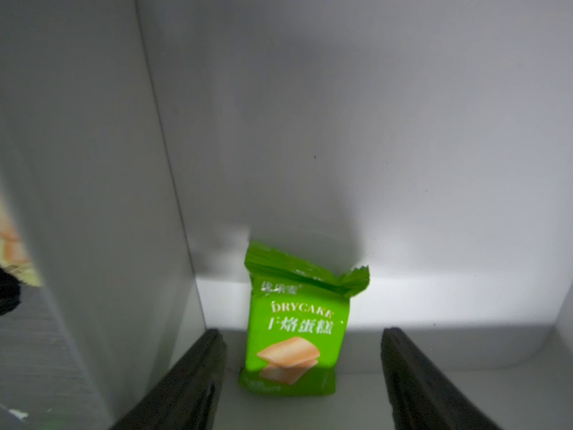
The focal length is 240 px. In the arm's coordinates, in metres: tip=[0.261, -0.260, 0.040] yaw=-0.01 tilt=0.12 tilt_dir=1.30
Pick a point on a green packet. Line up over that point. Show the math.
Green packet: at (300, 296)
Spot straight below the gripper: (294, 330)
Offset right in the picture ~ 0.002 m
Offset up in the picture ~ 0.016 m
Picture right, in the arm's axes = (cos(yaw), sin(yaw)) = (cos(-0.01), sin(-0.01)) = (1.000, -0.010)
Picture up, in the arm's axes = (-sin(yaw), cos(yaw)) = (0.010, 1.000)
Move = offset right * picture right + offset up * picture up = 0.002 * (1.000, -0.010) + 0.016 * (0.010, 1.000) = (0.002, 0.016) m
Goal = tip + move = (0.261, -0.260) + (0.002, 0.016) = (0.263, -0.244) m
Length of the move = sqrt(0.002**2 + 0.016**2) = 0.016 m
Lined up already (within 0.02 m)? 0.016 < 0.02, so yes
